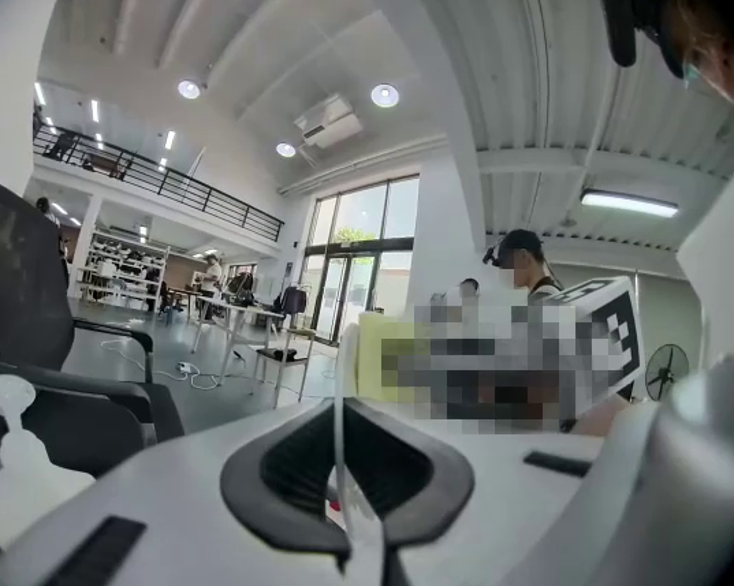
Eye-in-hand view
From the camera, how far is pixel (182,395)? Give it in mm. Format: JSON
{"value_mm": 1117}
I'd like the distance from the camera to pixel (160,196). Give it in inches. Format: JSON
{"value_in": 121.3}
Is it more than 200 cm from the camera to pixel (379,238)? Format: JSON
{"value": true}
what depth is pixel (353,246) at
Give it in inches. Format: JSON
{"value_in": 211.7}
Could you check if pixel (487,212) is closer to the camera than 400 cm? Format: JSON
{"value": true}
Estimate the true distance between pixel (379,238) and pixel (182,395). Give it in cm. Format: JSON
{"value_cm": 481.2}
